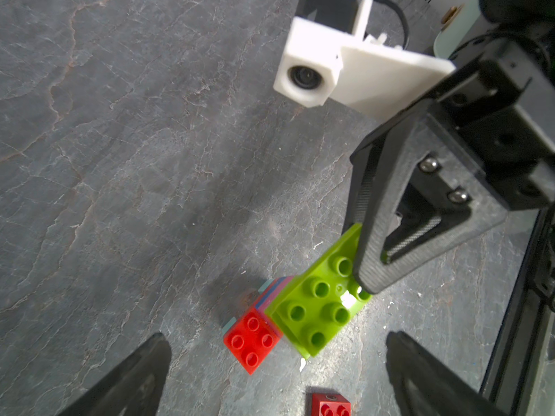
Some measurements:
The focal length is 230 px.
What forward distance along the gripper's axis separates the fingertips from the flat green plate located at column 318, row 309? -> 2.1cm along the approach axis.
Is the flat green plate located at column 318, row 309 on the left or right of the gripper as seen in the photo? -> For the flat green plate located at column 318, row 309, it's right.
